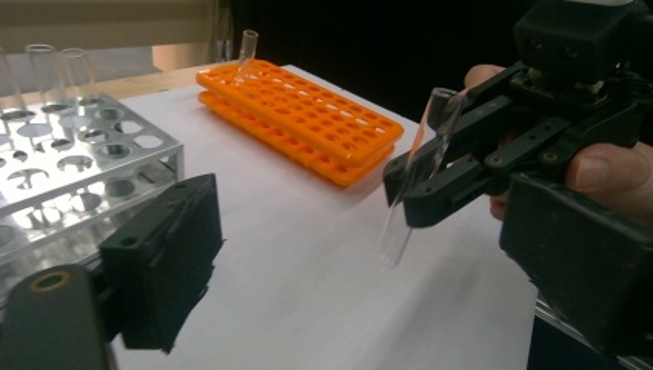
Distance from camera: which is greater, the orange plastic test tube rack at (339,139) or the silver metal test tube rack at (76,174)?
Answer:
The orange plastic test tube rack.
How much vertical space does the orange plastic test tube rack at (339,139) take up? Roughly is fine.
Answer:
5 centimeters.
